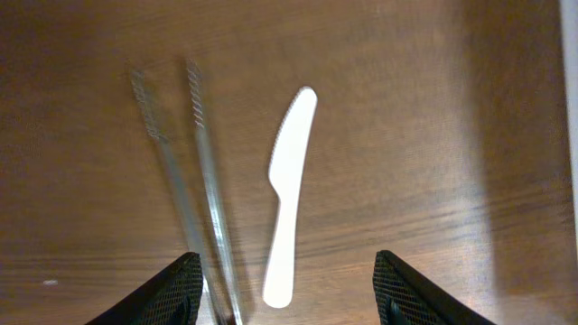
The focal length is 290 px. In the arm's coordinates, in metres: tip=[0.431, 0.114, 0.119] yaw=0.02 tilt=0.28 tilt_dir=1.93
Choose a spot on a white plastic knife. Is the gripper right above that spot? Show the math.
White plastic knife: at (287, 158)
Where the gripper would land: (304, 175)
Offset right in the image ~ -0.013 m
Offset up in the image ~ 0.013 m
Image right, in the arm's axes = (cos(yaw), sin(yaw)) = (cos(0.02), sin(0.02)) = (1.000, 0.020)
Image up, in the arm's axes = (-sin(yaw), cos(yaw)) = (-0.020, 1.000)
Move = offset right * image right + offset up * image up = -0.013 * (1.000, 0.020) + 0.013 * (-0.020, 1.000) = (-0.013, 0.013) m
New position = tip + move = (0.431, 0.114) + (-0.013, 0.013) = (0.418, 0.127) m
Distance to move = sqrt((-0.013)**2 + 0.013**2) = 0.018 m
Lined up (within 0.02 m)? 0.018 < 0.02, so yes
